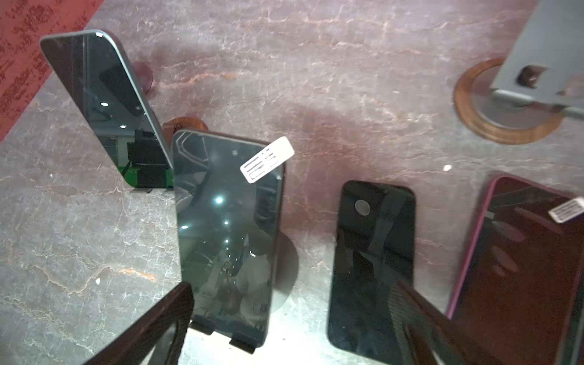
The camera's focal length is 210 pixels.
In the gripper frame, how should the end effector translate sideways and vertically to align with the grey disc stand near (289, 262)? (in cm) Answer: right: 0.3 centimetres; down: 8.5 centimetres
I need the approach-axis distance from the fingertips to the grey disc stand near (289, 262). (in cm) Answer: 9.4 centimetres
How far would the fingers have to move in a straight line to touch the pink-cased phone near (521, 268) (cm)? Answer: 21.1 centimetres
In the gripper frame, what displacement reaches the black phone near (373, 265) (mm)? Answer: right: 83 millimetres; down: 72 millimetres; forward: 77 millimetres
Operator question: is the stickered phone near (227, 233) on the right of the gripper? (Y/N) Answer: N
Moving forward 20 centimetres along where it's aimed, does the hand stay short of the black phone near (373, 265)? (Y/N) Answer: N
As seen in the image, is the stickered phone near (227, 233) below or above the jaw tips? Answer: above
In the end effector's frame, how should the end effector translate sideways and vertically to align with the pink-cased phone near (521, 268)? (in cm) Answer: right: 19.6 centimetres; down: 5.4 centimetres
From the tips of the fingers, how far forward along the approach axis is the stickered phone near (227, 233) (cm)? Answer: 3.9 centimetres
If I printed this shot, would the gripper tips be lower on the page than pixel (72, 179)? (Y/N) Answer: Y
